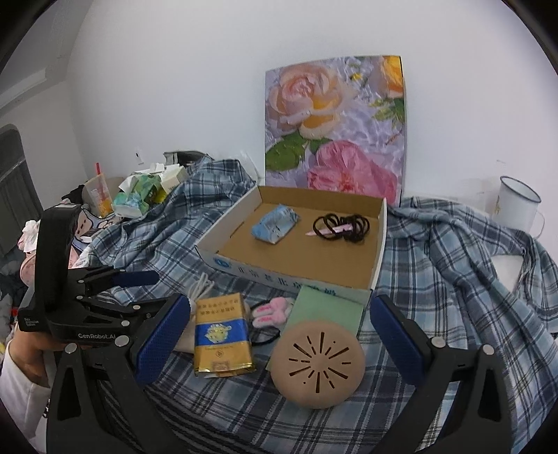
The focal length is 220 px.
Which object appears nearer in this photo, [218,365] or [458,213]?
[218,365]

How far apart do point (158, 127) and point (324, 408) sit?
38.36 inches

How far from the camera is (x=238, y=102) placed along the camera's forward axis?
49.7cm

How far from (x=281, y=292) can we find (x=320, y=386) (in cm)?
13.2

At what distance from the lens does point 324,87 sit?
1.106ft

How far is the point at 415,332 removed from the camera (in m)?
0.068

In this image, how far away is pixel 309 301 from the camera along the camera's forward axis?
0.202m

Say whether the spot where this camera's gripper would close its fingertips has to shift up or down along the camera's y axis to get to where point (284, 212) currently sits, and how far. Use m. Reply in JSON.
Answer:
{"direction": "up", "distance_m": 0.069}

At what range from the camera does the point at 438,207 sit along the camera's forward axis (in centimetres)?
30.0

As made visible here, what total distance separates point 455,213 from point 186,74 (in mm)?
799

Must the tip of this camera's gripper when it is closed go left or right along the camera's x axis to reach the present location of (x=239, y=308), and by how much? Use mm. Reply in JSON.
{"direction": "left", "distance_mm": 40}

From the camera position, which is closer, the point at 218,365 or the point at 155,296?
the point at 218,365

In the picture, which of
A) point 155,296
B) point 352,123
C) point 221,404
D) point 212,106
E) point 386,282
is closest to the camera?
point 221,404

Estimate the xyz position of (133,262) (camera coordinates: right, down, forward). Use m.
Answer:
(-0.265, 0.054, 0.324)

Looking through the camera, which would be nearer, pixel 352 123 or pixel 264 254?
pixel 264 254

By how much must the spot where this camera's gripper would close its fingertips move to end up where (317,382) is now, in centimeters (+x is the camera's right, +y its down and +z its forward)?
(3.0, 8.3, 1.0)

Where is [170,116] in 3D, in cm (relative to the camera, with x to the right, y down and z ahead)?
(-40.2, -43.6, 64.1)

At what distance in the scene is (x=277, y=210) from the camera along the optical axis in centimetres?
33.3

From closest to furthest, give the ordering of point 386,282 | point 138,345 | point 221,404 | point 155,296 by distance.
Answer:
1. point 138,345
2. point 221,404
3. point 386,282
4. point 155,296

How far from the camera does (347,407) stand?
129 mm

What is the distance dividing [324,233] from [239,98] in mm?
437

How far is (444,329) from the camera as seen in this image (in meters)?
0.158

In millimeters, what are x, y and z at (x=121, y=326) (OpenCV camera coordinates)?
(-120, 71, 120)

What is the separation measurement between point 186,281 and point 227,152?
45.5 cm

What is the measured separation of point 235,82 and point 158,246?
45.3cm

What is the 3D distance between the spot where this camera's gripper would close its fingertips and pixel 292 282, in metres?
0.102

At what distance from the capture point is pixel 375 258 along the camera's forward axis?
266 millimetres
